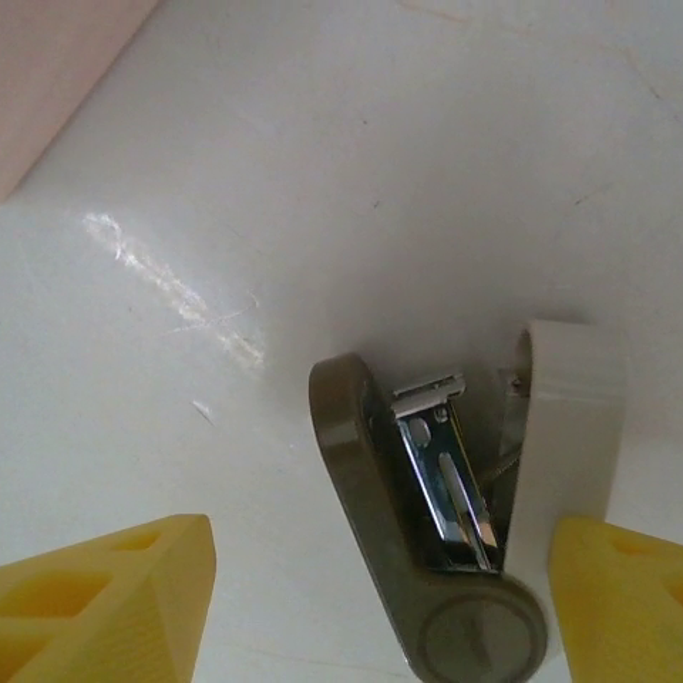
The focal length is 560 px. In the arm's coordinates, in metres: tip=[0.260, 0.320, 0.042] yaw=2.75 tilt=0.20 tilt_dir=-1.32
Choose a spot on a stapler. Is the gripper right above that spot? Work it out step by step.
Stapler: pixel (463, 497)
Going straight down, the gripper lands at: (382, 541)
Offset right in the image ≈ 0.013 m
Offset up in the image ≈ 0.005 m
Image right, in the arm's axes = (cos(yaw), sin(yaw)) = (cos(2.75), sin(2.75)) = (-0.924, 0.382)
Image up, in the arm's axes = (-sin(yaw), cos(yaw)) = (-0.382, -0.924)
Move = offset right * image right + offset up * image up = 0.013 * (-0.924, 0.382) + 0.005 * (-0.382, -0.924) = (-0.014, 0.000) m
Goal = tip + move = (0.260, 0.320) + (-0.014, 0.000) = (0.246, 0.320) m
Distance to move = sqrt((-0.014)^2 + 0.000^2) = 0.014 m
Lined up (within 0.02 m)? 0.014 < 0.02, so yes
